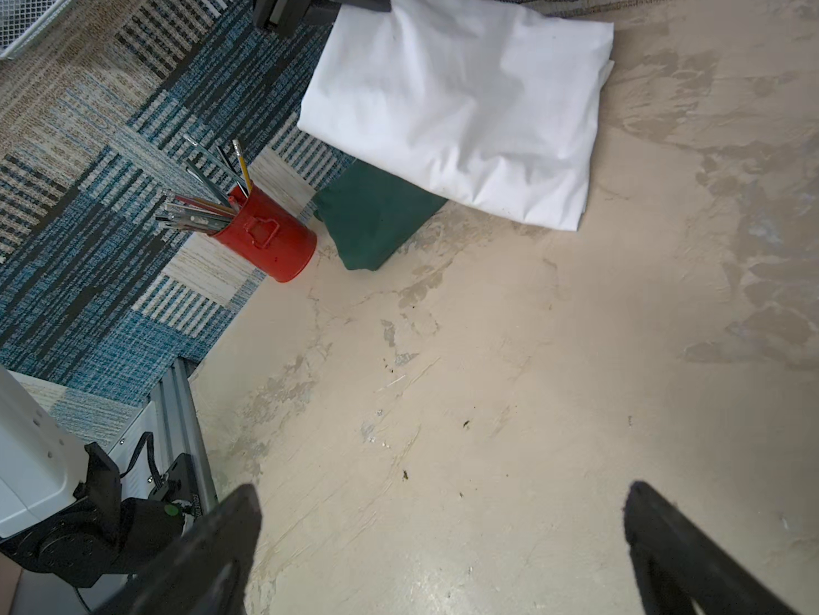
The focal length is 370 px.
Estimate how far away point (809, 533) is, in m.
0.177
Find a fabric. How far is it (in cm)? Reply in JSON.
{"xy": [453, 90], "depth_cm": 32.7}
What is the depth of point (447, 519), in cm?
27.1
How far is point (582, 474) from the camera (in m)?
0.238
